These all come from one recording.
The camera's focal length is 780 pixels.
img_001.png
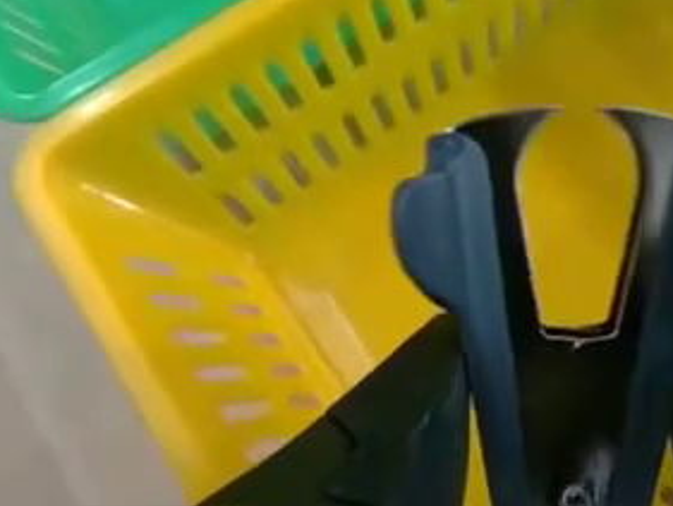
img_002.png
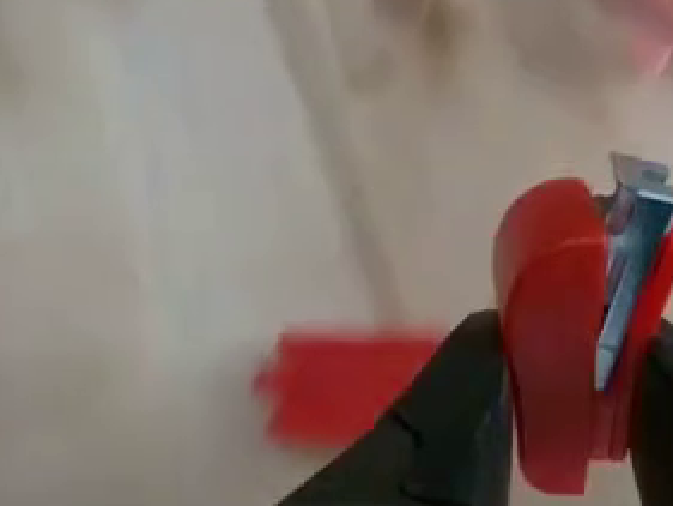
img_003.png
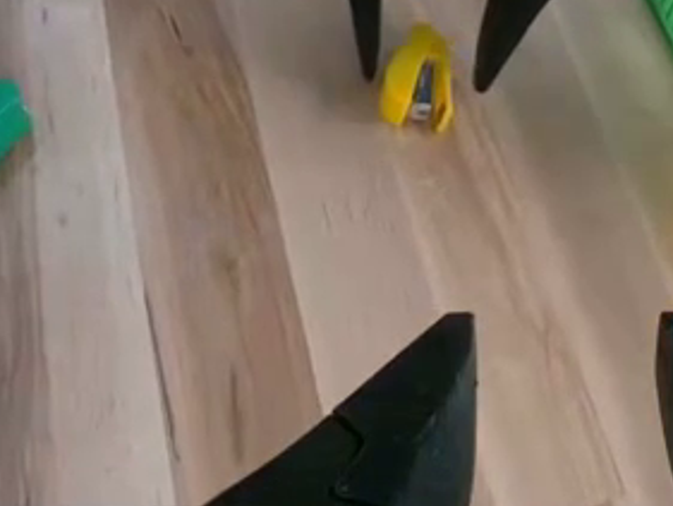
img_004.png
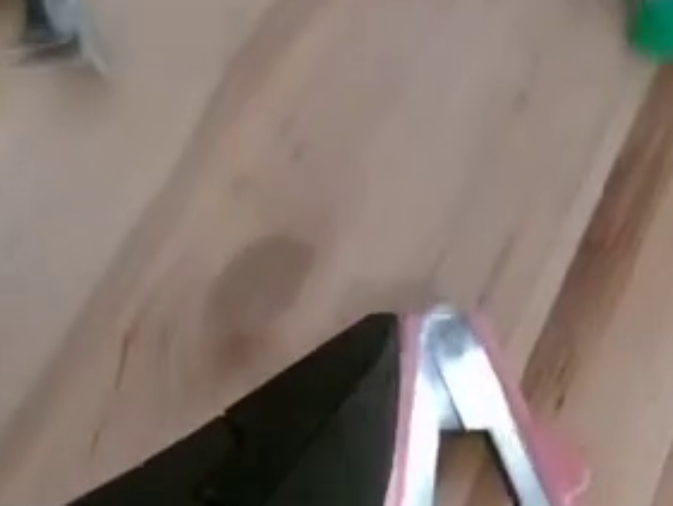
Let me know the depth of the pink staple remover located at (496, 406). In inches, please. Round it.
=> Approx. 7 inches
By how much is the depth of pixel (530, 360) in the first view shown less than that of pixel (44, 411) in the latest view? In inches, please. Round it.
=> 3 inches
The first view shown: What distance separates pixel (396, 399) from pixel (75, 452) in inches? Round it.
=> Approx. 4 inches
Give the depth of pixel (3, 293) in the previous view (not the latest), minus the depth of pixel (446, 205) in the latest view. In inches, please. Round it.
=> 2 inches
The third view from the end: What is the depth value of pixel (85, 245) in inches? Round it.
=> Approx. 6 inches
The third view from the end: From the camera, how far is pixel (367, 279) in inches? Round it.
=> Approx. 6 inches
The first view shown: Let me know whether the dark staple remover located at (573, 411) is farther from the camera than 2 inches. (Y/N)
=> Y
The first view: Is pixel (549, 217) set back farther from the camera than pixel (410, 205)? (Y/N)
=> Y
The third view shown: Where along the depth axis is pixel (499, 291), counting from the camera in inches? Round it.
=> Approx. 10 inches
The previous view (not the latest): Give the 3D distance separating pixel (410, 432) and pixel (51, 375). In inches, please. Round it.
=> Approx. 7 inches
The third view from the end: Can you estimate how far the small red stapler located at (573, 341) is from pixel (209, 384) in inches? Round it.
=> Approx. 3 inches
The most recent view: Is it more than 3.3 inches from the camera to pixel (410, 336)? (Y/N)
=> Y
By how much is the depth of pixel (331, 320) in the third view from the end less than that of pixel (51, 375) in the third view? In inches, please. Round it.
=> 4 inches
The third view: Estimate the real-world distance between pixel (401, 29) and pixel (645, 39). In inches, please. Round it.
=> Approx. 5 inches
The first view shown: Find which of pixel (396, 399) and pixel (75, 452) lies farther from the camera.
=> Pixel (75, 452)
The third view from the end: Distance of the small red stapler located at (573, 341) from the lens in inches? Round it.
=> Approx. 3 inches
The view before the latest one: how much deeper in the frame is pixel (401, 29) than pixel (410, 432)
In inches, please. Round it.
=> Approx. 9 inches
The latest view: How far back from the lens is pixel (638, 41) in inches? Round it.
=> Approx. 8 inches
